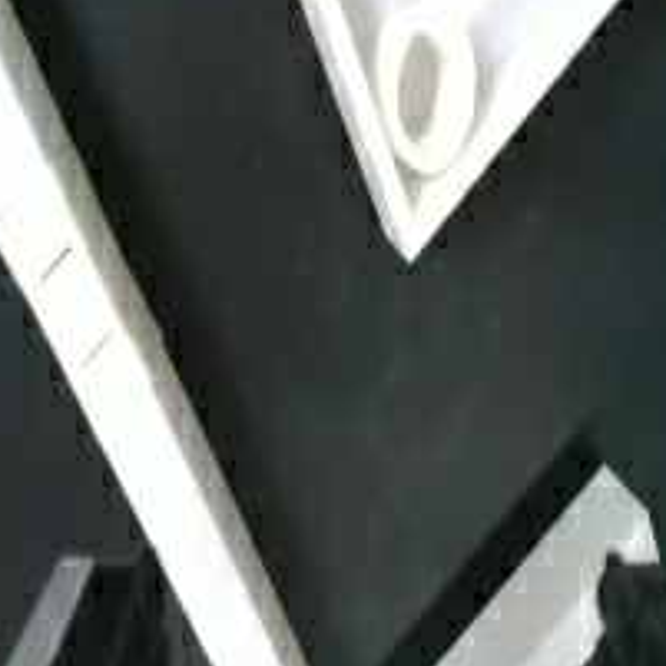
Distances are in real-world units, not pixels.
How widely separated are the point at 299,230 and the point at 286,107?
2.7 cm

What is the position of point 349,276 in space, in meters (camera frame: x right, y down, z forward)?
(0.007, -0.013, 0.215)

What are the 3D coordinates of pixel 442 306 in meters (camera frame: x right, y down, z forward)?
(0.047, -0.006, 0.225)

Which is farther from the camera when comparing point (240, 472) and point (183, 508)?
point (240, 472)

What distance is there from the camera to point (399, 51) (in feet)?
0.572

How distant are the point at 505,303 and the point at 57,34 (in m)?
0.184

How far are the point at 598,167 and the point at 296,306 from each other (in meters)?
0.138

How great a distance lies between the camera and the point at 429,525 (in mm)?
241

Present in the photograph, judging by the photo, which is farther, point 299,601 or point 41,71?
point 299,601

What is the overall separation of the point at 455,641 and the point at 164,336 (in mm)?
158

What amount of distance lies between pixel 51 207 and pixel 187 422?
0.205 ft

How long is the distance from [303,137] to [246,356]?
0.054m

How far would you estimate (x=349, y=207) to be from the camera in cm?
21.0

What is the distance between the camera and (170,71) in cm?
18.9

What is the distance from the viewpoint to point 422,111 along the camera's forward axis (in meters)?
0.201

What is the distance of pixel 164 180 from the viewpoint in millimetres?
195

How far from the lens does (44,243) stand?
0.164 metres

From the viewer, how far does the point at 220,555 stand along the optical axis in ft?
0.627

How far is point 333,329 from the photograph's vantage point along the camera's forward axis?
0.217 metres

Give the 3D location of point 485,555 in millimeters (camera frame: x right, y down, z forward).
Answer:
(73, 60, 250)

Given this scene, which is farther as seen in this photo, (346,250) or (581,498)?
(581,498)
